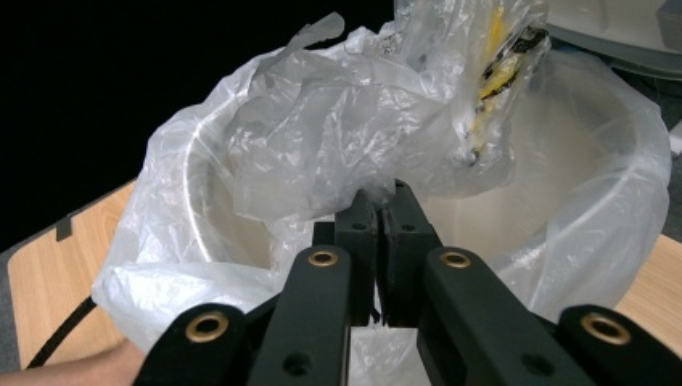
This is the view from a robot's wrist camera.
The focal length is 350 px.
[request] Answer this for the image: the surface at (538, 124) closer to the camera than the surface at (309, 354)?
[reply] No
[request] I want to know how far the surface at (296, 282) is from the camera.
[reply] 6.6 centimetres
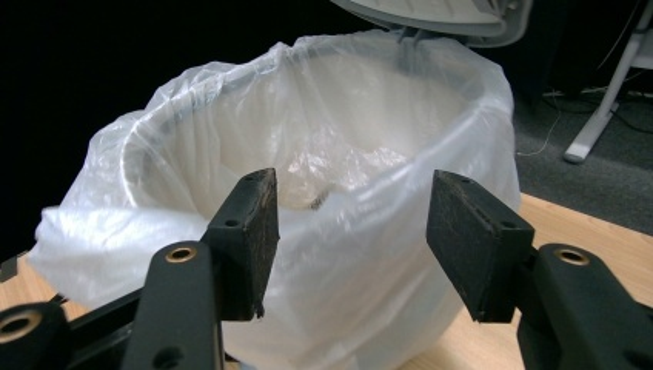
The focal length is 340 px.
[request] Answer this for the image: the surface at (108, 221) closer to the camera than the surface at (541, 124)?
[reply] Yes
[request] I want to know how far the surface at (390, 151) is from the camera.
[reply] 27.8 centimetres
